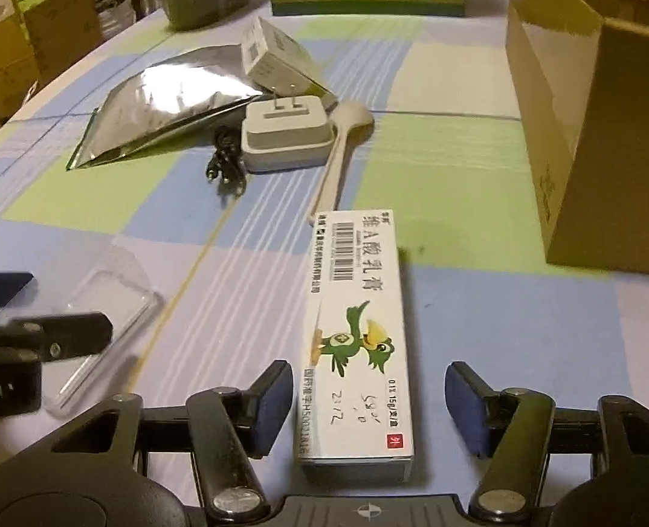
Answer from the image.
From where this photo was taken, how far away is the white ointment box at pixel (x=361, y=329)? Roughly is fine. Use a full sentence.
In camera coordinates, the white ointment box at pixel (x=361, y=329) has a depth of 16cm.
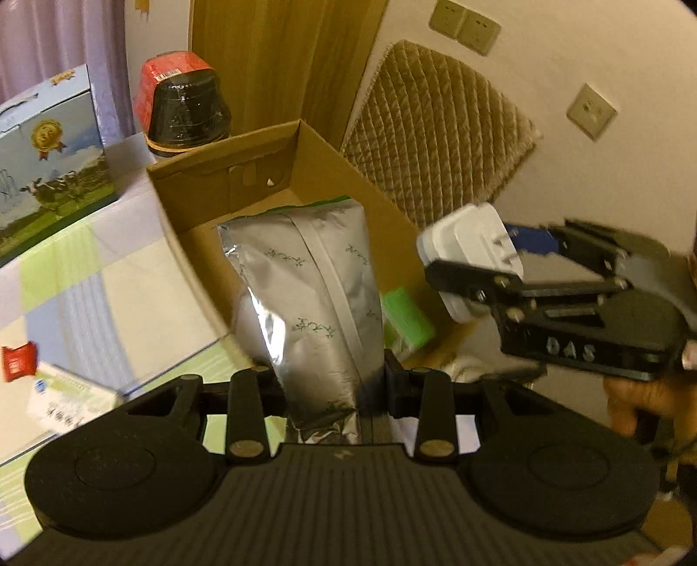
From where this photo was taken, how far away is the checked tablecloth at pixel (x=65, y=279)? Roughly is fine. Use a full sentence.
In camera coordinates, the checked tablecloth at pixel (x=65, y=279) has a depth of 33cm.
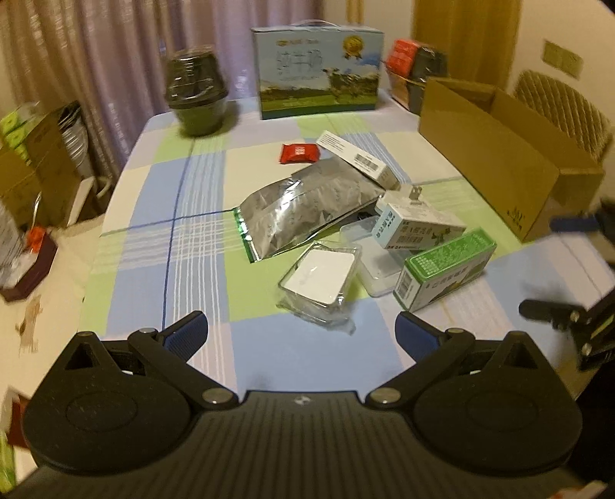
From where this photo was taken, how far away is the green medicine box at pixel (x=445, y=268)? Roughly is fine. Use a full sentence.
In camera coordinates, the green medicine box at pixel (x=445, y=268) has a depth of 24cm.
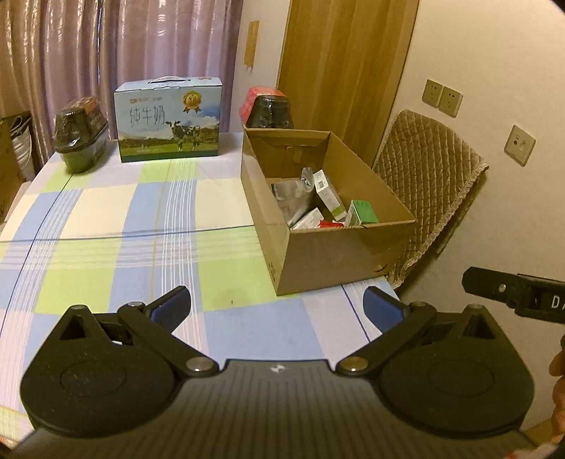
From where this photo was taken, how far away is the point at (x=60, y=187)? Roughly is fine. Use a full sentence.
In camera coordinates, the point at (x=60, y=187) has a depth of 49cm.
